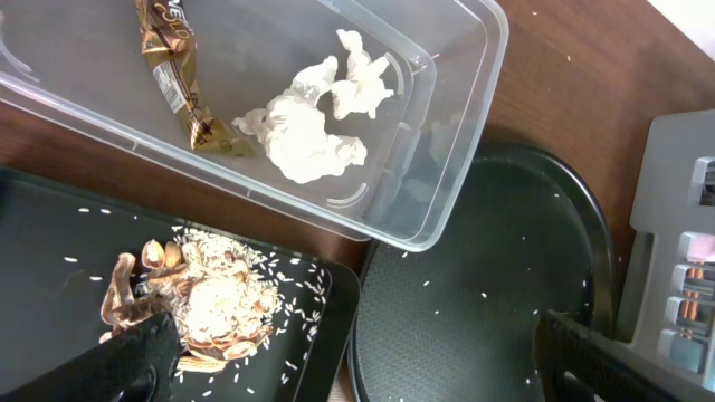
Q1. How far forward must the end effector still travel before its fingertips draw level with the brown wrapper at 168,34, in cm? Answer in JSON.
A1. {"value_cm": 18.7}

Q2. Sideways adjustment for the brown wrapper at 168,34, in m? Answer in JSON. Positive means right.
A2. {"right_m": -0.123}

